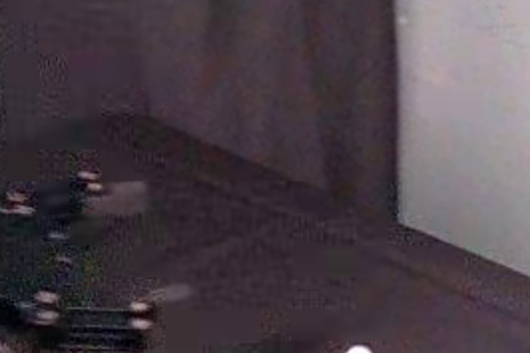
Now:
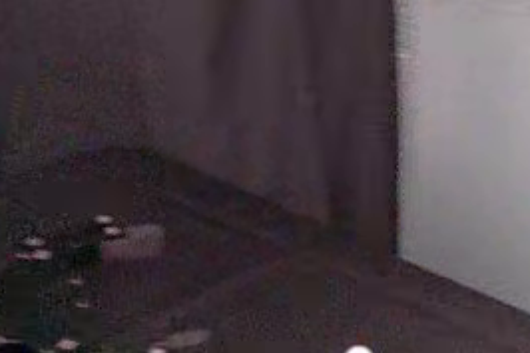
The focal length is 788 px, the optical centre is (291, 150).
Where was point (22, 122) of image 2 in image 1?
[18, 90]
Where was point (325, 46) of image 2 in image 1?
[323, 13]
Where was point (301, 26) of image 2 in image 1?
out of view
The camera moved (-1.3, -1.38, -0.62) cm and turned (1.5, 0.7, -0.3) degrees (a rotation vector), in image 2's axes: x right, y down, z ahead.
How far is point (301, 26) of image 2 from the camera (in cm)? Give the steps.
Match in image 1: out of view, so can't triangulate
Depth by eye ≈ 91.9 cm
